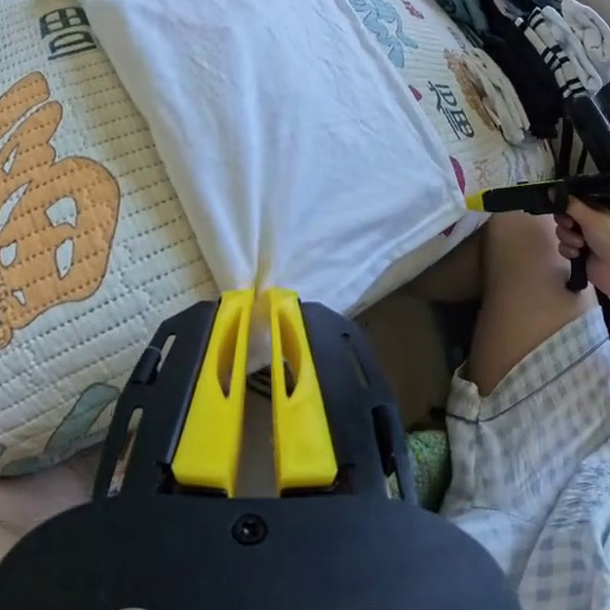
Q1. Please verify whether the lens is less than 9 cm from the spot at pixel [291, 148]. Return a boolean.
A1. False

Q2. What's the camera's distance to the spot at pixel [499, 256]?
A2. 45 cm.

Q3. Estimate how far from the lens the spot at pixel [279, 168] is.
A3. 22 cm.

Q4. between the spot at pixel [23, 328] and the spot at pixel [247, 38] which is further from camera
A4. The spot at pixel [247, 38].

Q5. distance from the spot at pixel [247, 38] to the spot at pixel [23, 328]?
A5. 29 cm.

Q6. Estimate the distance from the camera to the spot at pixel [425, 488].
A6. 30 cm.

Q7. What's the depth of the spot at pixel [523, 412] in this frame?
A7. 30 cm.

